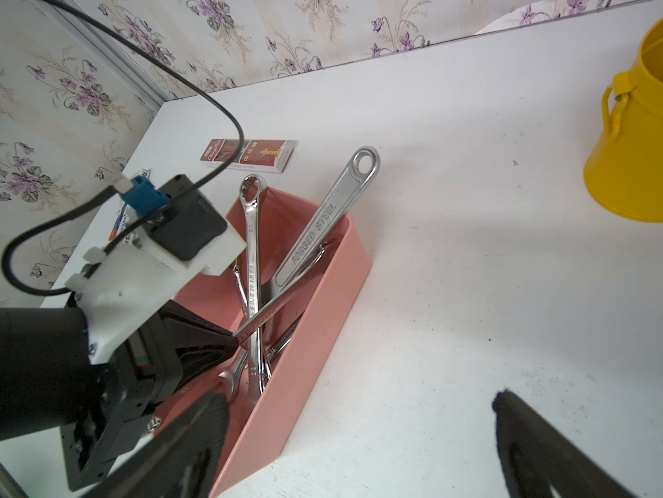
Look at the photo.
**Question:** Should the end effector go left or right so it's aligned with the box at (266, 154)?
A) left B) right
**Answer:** A) left

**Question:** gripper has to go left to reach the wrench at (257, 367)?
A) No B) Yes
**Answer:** B) Yes

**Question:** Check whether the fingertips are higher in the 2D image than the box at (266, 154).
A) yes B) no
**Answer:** B) no

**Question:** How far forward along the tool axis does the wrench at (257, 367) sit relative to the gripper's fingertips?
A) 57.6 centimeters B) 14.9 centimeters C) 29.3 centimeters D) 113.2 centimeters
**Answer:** B) 14.9 centimeters

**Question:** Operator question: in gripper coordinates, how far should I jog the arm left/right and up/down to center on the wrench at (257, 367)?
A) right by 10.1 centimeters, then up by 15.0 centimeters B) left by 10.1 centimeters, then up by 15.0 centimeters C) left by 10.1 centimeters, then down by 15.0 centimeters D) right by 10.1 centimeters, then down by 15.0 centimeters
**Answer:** C) left by 10.1 centimeters, then down by 15.0 centimeters

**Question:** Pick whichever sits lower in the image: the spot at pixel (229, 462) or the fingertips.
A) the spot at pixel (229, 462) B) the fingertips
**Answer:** A) the spot at pixel (229, 462)

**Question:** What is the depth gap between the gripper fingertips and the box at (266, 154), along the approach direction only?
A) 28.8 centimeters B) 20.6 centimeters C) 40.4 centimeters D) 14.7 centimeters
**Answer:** C) 40.4 centimeters

